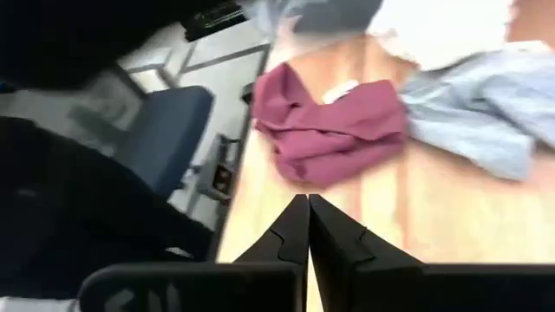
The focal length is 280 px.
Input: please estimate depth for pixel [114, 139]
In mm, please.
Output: ~1298mm.
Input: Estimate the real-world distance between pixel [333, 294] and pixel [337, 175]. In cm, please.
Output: ~27.1cm.
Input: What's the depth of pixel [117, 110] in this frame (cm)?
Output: ~129.4cm.
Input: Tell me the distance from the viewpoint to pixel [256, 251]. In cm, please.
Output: ~6.3cm.
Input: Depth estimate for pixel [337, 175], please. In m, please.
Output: ~0.336m.
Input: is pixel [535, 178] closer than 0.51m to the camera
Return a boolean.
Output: True
